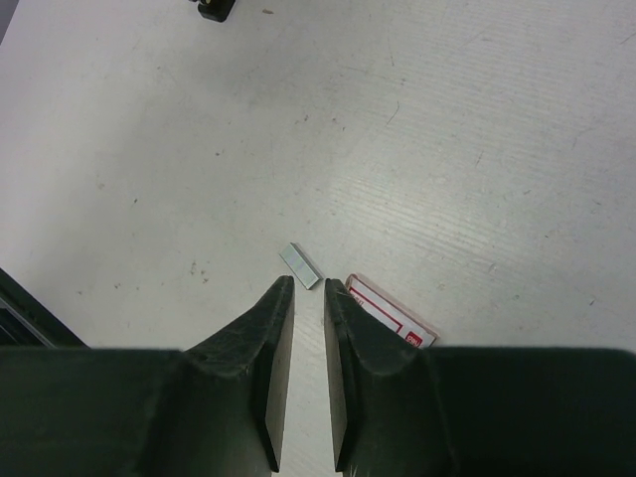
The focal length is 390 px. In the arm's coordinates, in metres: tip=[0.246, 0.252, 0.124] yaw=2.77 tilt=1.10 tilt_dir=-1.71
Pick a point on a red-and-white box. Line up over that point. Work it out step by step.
Red-and-white box: at (379, 303)
Going straight down, the gripper lands at: (382, 295)
Offset right in the picture ~ -0.002 m
Offset up in the picture ~ -0.005 m
Picture right, in the arm's axes = (cos(yaw), sin(yaw)) = (cos(2.77), sin(2.77)) = (-0.932, 0.363)
Picture up, in the arm's axes = (-sin(yaw), cos(yaw)) = (-0.363, -0.932)
Move = offset right * picture right + offset up * picture up = -0.002 * (-0.932, 0.363) + (-0.005) * (-0.363, -0.932) = (0.004, 0.004) m
Target = tip + move = (0.246, 0.252) + (0.004, 0.004) = (0.250, 0.256) m
Distance to move = sqrt(0.004**2 + 0.004**2) = 0.006 m
Lined up to begin with (within 0.02 m)? 0.006 < 0.02, so yes
